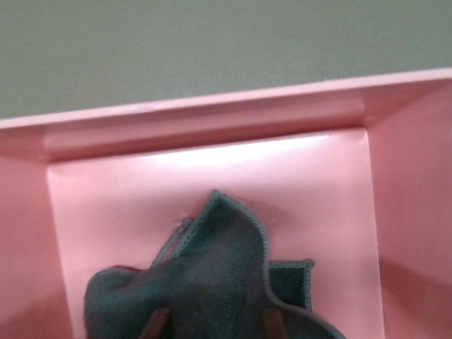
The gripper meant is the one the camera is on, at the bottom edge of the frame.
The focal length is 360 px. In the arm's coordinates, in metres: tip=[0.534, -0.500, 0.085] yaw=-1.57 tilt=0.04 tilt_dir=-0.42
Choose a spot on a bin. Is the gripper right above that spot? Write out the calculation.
Bin: at (360, 172)
Going straight down, the gripper lands at: (220, 297)
Gap right in the image ≈ 0.096 m
Gap up in the image ≈ 0.067 m
Image right, in the arm's axes = (cos(yaw), sin(yaw)) = (cos(-1.57), sin(-1.57)) = (0.001, -1.000)
Image up, in the arm's axes = (-sin(yaw), cos(yaw)) = (1.000, 0.001)
Move = gap right * image right + gap up * image up = 0.096 * (0.001, -1.000) + 0.067 * (1.000, 0.001) = (0.067, -0.096) m
New position = tip + move = (0.534, -0.500) + (0.067, -0.096) = (0.601, -0.596) m
Length of the move = sqrt(0.067^2 + (-0.096)^2) = 0.117 m
Lined up (within 0.02 m)? 0.117 >= 0.02, so no
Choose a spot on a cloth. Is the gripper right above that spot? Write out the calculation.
Cloth: at (211, 277)
Going straight down, the gripper lands at: (220, 297)
Gap right in the image ≈ -0.006 m
Gap up in the image ≈ 0.008 m
Image right, in the arm's axes = (cos(yaw), sin(yaw)) = (cos(-1.57), sin(-1.57)) = (0.001, -1.000)
Image up, in the arm's axes = (-sin(yaw), cos(yaw)) = (1.000, 0.001)
Move = gap right * image right + gap up * image up = -0.006 * (0.001, -1.000) + 0.008 * (1.000, 0.001) = (0.008, 0.006) m
New position = tip + move = (0.534, -0.500) + (0.008, 0.006) = (0.542, -0.494) m
Length of the move = sqrt(0.008^2 + 0.006^2) = 0.010 m
Lined up (within 0.02 m)? 0.010 < 0.02, so yes
